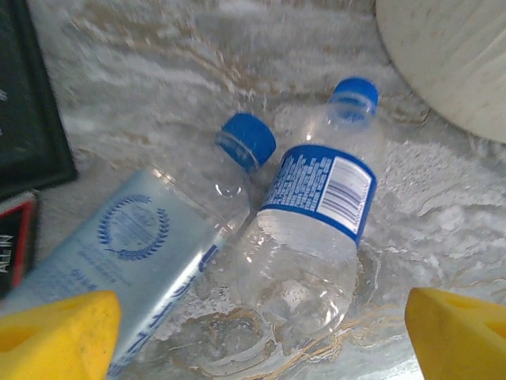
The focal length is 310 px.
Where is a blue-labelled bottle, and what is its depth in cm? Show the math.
Pixel: (143, 248)
Opposite edges: (109, 198), (199, 273)
Size in pixels = sqrt((199 - 109)^2 + (273 - 198)^2) = 117 px
True size ≈ 5.2 cm
Distance from the camera = focal length * true size / size in pixels = 310 * 5.2 / 117 = 13.8 cm
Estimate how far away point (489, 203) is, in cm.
23.6
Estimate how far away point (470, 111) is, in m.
0.228
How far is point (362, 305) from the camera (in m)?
0.197
